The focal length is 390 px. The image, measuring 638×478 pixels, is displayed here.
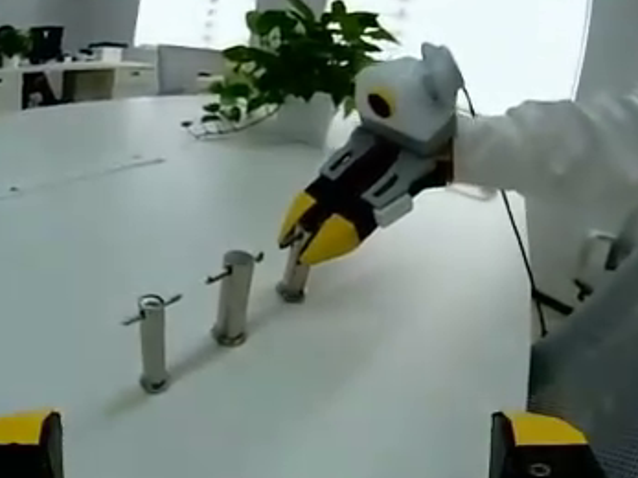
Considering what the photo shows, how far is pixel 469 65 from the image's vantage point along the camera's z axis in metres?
2.19

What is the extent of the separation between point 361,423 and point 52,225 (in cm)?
34.7

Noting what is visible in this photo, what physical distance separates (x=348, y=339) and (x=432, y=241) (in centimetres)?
27.7

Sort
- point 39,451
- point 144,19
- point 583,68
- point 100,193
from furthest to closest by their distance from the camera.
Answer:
point 144,19 > point 583,68 > point 100,193 > point 39,451

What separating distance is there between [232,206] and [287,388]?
28.9 cm

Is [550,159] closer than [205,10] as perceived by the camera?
Yes

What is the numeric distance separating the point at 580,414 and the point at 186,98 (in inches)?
53.88

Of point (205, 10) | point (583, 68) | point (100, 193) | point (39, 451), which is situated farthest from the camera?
point (205, 10)

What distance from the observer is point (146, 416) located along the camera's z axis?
0.614ft

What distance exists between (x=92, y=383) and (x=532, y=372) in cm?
37.0

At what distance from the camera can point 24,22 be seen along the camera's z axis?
11.068ft

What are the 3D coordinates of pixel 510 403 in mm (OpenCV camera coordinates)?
(156, 127, 264)

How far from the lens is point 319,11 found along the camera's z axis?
8.211 ft

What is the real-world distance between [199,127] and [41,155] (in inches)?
15.96

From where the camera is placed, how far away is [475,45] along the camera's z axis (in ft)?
6.97

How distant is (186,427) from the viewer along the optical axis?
0.19 meters

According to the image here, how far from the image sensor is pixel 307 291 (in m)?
0.35

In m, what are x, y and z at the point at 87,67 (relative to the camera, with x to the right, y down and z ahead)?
(-1.880, -1.466, 2.608)

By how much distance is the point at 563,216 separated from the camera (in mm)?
2133

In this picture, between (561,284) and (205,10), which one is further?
(205,10)

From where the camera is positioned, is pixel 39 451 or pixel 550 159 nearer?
pixel 39 451

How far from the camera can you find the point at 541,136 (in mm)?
295

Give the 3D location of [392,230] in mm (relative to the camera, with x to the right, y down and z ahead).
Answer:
(101, -11, 528)
